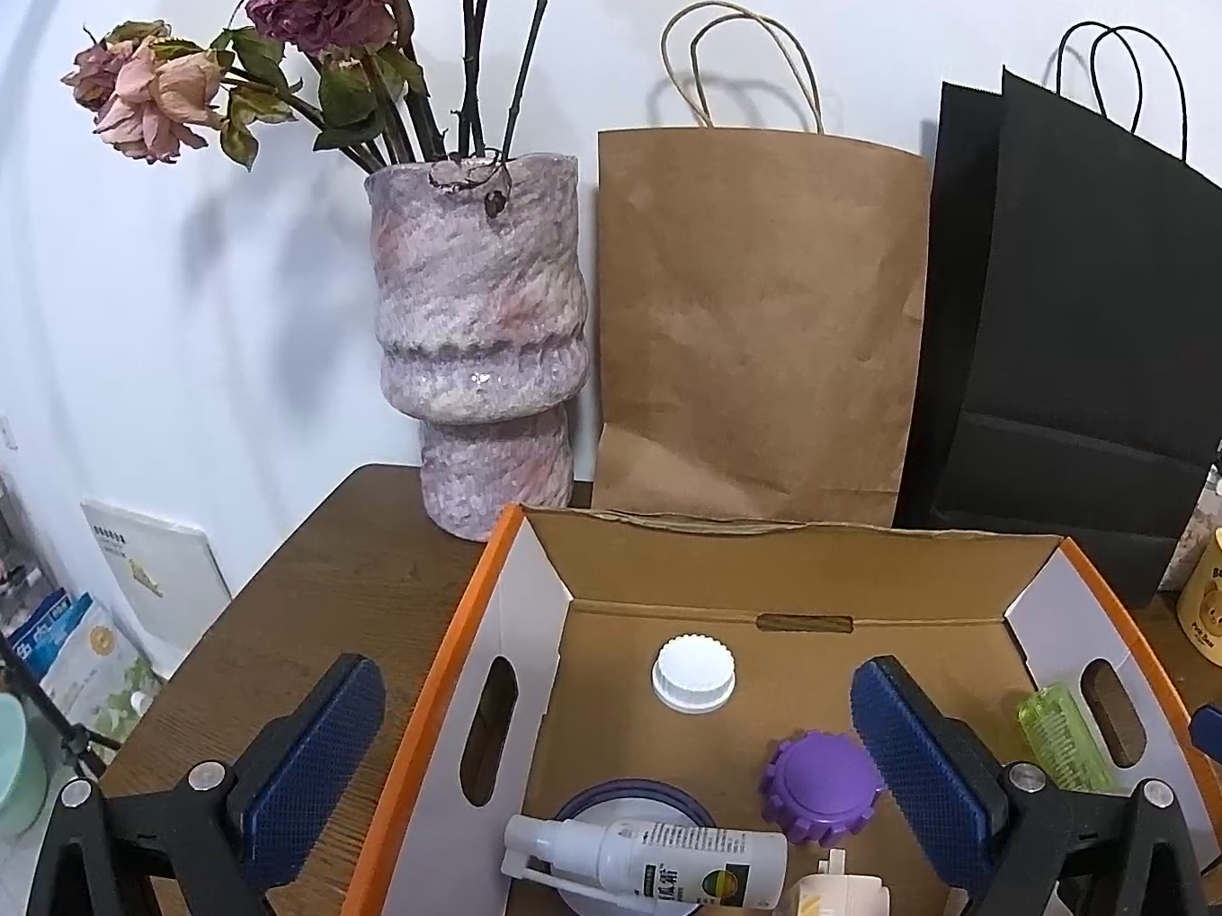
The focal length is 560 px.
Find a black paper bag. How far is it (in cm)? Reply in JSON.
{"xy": [1026, 426], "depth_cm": 25.3}
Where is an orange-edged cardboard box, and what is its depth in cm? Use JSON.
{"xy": [537, 706], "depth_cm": 23.6}
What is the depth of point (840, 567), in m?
0.277
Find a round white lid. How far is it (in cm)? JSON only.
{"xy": [691, 678], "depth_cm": 24.8}
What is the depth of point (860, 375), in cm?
29.9
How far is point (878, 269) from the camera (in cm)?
27.3
